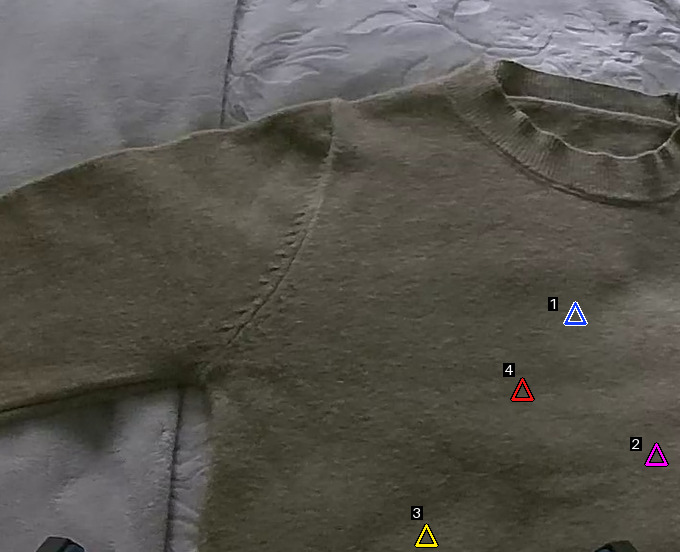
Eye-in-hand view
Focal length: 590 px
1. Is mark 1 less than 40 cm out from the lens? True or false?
true
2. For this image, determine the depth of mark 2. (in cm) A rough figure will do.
25
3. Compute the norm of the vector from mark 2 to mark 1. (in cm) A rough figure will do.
8
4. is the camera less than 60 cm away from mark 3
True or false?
true
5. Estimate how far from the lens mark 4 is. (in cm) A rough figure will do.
27
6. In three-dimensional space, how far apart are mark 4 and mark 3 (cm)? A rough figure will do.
8
